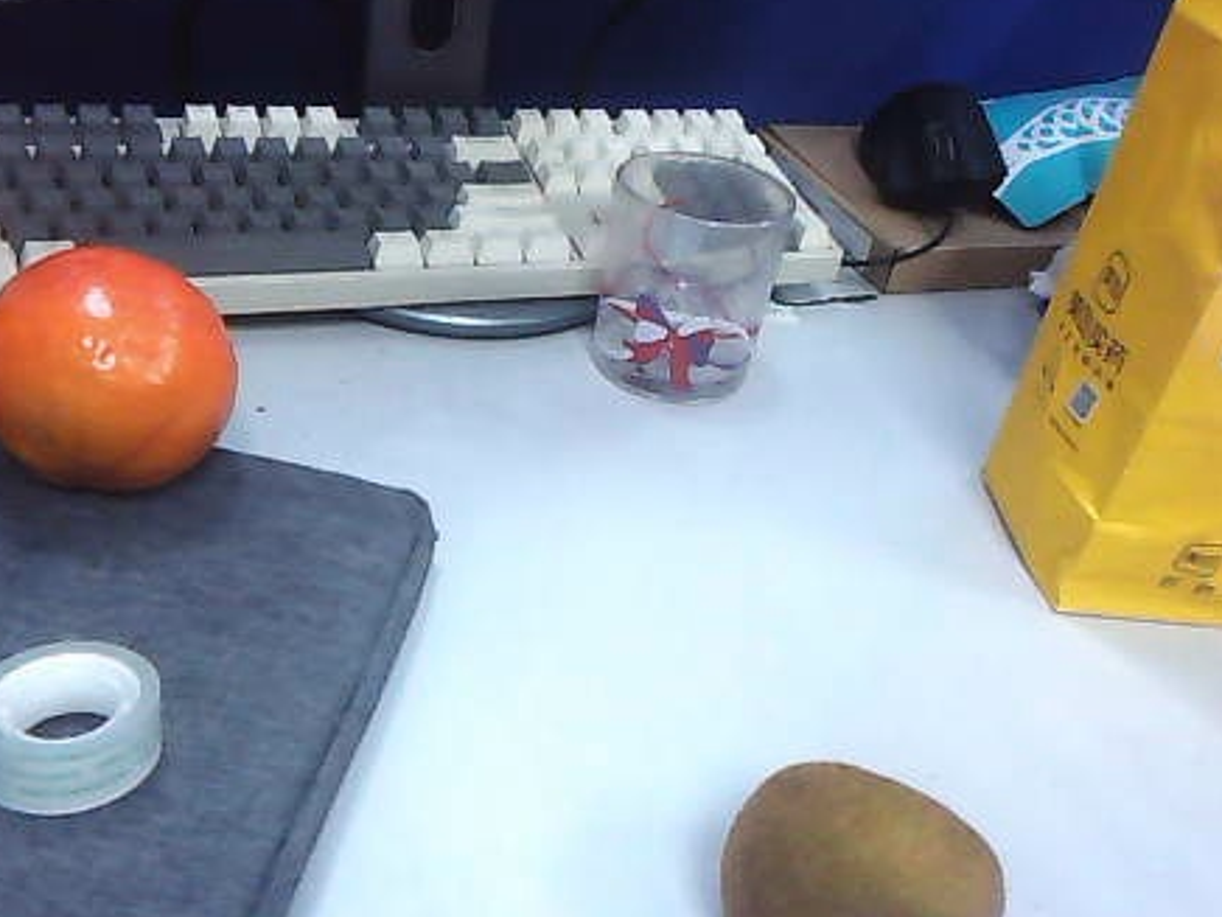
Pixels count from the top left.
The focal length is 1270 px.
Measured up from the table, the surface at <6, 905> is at 2.4 centimetres.
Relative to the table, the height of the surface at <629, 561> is 0.0 centimetres.
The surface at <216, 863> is 2.3 centimetres above the table.
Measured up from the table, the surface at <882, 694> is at 0.0 centimetres.
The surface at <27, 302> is 9.1 centimetres above the table.
